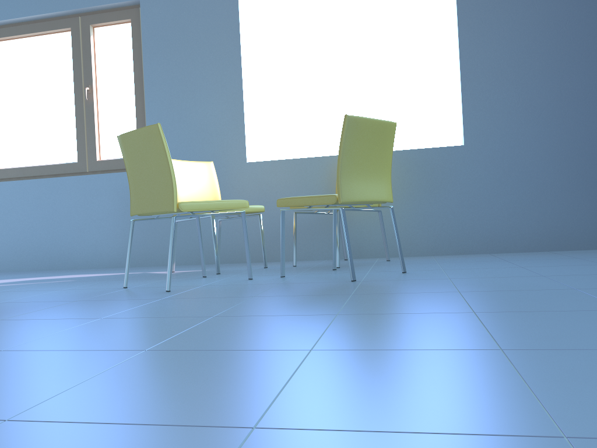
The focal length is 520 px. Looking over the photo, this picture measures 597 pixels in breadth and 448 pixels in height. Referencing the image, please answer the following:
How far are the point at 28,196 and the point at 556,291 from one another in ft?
12.5

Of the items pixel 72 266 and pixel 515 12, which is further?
pixel 72 266

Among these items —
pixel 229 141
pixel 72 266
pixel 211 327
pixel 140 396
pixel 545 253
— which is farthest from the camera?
pixel 72 266

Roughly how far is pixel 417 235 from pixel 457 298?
1.89 meters

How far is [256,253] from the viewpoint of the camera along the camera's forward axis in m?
3.65

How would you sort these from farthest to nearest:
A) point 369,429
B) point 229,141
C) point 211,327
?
point 229,141 > point 211,327 > point 369,429

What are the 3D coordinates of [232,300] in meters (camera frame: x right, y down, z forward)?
(-0.23, 0.26, 1.79)

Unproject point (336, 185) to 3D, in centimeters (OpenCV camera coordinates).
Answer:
(25, -25, 337)

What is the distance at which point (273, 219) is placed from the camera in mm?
3625

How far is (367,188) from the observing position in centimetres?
228

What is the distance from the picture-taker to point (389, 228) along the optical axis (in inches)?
136

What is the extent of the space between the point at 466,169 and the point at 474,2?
1077mm

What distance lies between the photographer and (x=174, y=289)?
221 cm

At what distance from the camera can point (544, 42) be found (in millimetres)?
3257

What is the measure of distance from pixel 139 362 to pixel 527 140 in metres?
3.00

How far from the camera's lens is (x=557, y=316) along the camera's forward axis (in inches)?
47.9

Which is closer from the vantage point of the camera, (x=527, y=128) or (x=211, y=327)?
(x=211, y=327)

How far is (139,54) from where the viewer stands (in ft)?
12.7

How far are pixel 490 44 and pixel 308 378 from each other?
3.11 m

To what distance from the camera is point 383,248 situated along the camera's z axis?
3.47m

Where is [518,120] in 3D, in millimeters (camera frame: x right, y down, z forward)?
(1398, -659, 3292)

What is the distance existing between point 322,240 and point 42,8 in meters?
2.82

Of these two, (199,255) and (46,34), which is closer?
(199,255)
